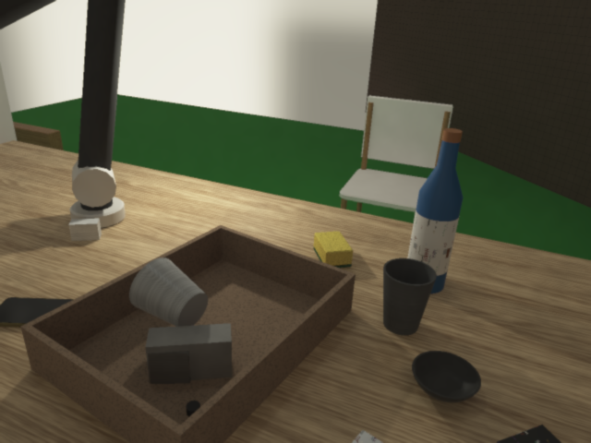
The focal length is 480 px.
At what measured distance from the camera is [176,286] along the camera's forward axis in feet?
2.224

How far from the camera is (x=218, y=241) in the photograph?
3.085 feet

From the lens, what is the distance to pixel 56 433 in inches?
22.87

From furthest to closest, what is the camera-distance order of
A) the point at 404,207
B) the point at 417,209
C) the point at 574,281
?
the point at 404,207, the point at 574,281, the point at 417,209

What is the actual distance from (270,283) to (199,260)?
14.2cm

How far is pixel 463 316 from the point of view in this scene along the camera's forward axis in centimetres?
83.6

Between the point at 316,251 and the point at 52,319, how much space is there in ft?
1.705

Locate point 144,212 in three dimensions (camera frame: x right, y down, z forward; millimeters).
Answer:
(-366, -21, 1157)

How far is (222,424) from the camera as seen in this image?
56.4cm

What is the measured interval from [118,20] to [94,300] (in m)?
0.563

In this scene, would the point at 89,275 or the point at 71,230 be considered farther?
the point at 71,230

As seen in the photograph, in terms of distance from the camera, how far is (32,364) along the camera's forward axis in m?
0.664

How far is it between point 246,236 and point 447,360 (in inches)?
16.38

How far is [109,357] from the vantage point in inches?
27.50

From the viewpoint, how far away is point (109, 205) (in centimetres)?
109.1

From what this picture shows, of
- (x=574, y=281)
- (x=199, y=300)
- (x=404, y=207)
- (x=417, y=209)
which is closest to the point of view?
(x=199, y=300)

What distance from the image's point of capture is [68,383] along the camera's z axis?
61.6 centimetres

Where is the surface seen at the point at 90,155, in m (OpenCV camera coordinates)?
(-0.437, -0.141, 1.020)

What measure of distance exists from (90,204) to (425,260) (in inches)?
28.24

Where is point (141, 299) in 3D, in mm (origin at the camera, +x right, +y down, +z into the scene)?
(-220, 112, 684)

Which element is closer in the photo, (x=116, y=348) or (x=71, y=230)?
(x=116, y=348)

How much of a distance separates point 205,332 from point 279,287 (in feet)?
0.806
